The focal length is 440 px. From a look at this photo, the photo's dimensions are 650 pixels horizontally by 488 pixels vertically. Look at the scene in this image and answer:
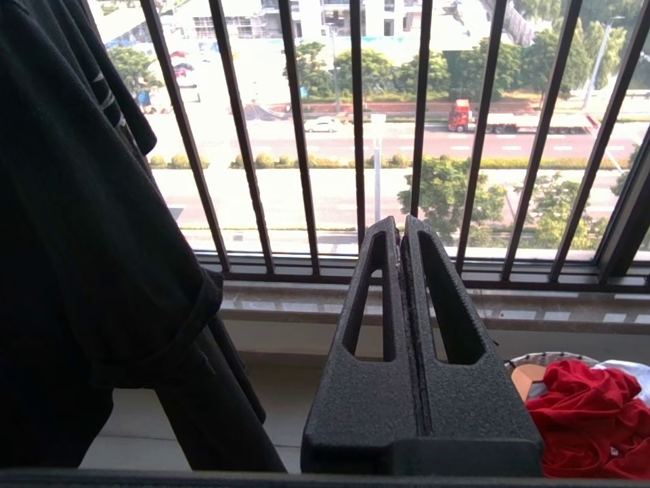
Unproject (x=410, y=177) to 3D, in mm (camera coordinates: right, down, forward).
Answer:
(206, -158, 1044)

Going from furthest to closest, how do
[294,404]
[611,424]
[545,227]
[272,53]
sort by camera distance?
[294,404]
[545,227]
[272,53]
[611,424]

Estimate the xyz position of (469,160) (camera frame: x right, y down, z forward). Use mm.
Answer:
(335, -192, 999)

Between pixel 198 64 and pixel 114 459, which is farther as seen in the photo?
pixel 114 459

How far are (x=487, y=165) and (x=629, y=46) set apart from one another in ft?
1.14

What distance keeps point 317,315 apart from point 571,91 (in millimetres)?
801

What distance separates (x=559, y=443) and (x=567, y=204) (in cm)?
61.0

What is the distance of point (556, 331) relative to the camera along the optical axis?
1109 millimetres

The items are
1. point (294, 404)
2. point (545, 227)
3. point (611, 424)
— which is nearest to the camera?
point (611, 424)

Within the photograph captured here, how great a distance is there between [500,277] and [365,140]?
525mm

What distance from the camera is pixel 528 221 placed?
1107 millimetres

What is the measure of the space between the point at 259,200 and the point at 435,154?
0.43 m

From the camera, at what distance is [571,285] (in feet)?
3.67

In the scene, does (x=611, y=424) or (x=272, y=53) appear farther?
(x=272, y=53)

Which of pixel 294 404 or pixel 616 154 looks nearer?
pixel 616 154

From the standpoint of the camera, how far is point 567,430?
67.8cm

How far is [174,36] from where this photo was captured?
89.1 centimetres

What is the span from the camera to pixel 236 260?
4.231 feet

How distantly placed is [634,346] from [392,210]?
2.494 ft

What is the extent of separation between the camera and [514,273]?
1.17 meters

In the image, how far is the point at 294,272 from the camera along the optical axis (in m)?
1.24

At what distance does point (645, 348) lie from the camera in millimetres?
1128

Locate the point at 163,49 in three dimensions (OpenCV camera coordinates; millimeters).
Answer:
(-316, -384, 905)
